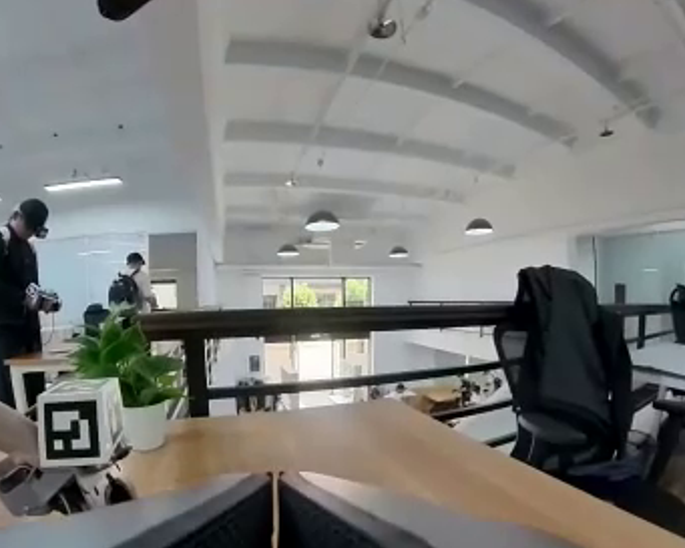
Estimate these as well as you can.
The distance from the camera to the spot at pixel x=479, y=265 is 710cm.
From the lens, the spot at pixel x=420, y=276 is about 834cm away.
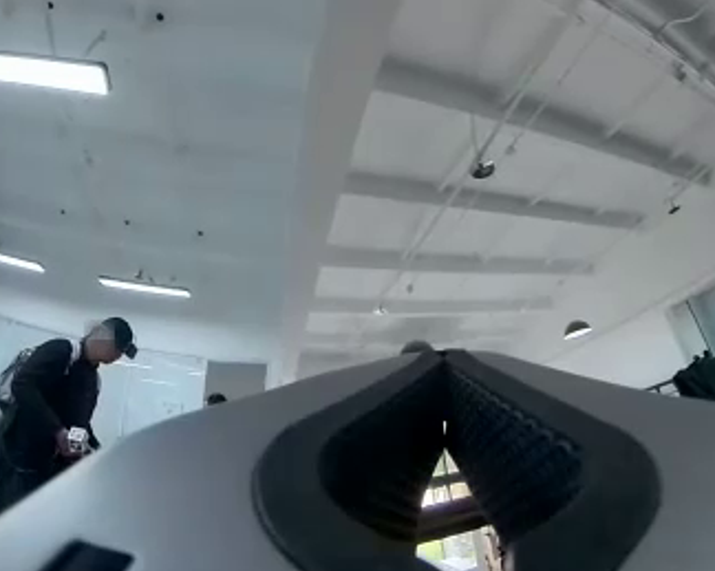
The distance from the camera to the spot at pixel x=517, y=195 is 396cm.
From the lens, the spot at pixel x=314, y=84 is about 96cm away.
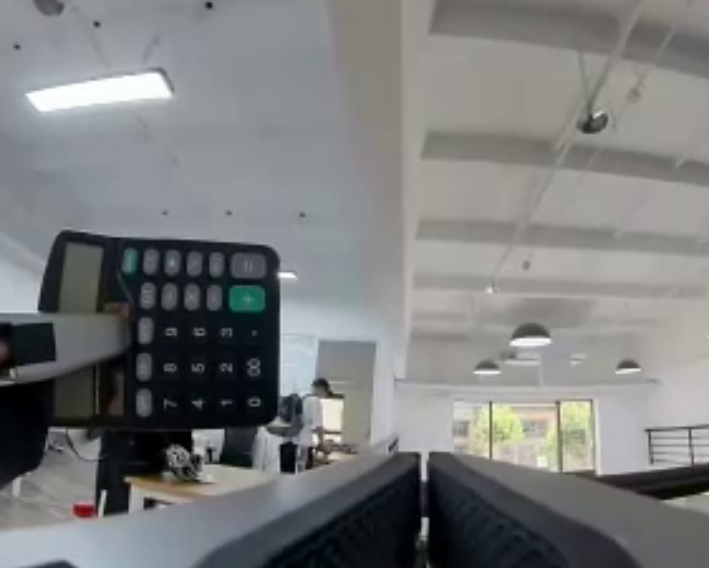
The distance from the camera to the spot at pixel x=205, y=188 is 486cm.
From the lens, the spot at pixel x=642, y=69 is about 215cm away.
